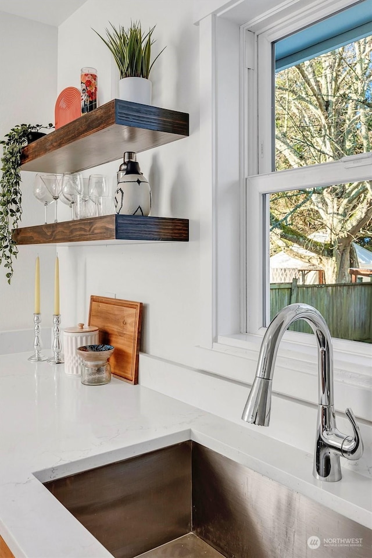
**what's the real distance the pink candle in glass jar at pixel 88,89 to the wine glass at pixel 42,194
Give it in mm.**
approx. 422 millimetres

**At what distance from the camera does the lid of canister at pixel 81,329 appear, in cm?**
approx. 262.0 centimetres

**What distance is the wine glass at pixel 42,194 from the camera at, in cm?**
approx. 267.9 centimetres

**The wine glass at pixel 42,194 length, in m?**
approx. 0.178 metres

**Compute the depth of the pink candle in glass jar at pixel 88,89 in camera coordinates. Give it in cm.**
approx. 247.7 centimetres

